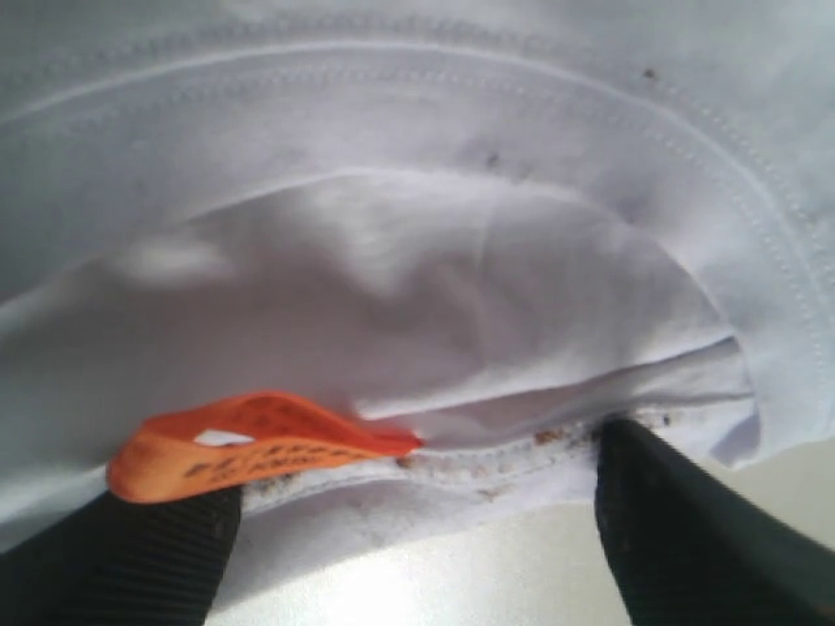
Input: to point at the orange tag how must the gripper move in left right and up down
Use centimeters. Return JSON. Count left and down as positive.
Output: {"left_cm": 3.0, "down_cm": -1.0}
Input: The orange tag — depth, in centimeters? Return JSON.
Output: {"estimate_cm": 10.6}
